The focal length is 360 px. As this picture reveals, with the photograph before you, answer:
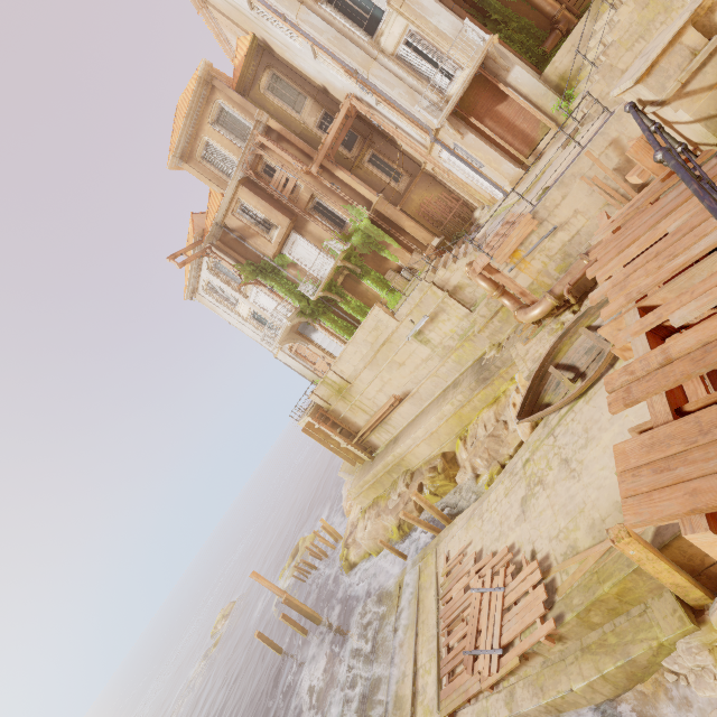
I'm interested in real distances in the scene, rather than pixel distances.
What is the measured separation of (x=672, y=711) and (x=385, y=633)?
37.7 ft

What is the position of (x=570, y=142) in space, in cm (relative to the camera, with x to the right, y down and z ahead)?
(769, -781, 1298)

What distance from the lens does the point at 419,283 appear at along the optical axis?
56.3 ft

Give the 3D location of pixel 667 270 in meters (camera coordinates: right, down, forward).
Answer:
(2.66, -0.76, 3.08)

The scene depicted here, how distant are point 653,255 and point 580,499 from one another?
813 cm

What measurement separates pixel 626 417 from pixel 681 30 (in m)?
8.32

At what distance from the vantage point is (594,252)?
4457 mm

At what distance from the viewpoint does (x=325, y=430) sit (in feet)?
79.5

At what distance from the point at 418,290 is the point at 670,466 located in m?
15.8

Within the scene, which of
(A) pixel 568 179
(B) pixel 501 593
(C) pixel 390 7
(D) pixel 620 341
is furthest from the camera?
(C) pixel 390 7

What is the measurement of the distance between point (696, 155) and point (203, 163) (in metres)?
25.5

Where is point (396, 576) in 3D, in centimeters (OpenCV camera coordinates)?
(188, 1089, 1792)

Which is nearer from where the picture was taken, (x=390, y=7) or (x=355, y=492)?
(x=390, y=7)

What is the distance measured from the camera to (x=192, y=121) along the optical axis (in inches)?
856

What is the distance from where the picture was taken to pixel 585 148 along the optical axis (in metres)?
10.8

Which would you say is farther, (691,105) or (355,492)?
(355,492)

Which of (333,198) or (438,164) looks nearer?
(438,164)

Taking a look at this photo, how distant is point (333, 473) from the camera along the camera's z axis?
5181 centimetres

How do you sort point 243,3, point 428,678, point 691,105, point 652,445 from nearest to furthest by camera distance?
point 652,445 < point 691,105 < point 428,678 < point 243,3

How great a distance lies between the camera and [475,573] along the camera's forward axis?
12000 millimetres

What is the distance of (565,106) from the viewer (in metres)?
14.7

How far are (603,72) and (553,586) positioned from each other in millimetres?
16312

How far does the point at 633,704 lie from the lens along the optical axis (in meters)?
7.32
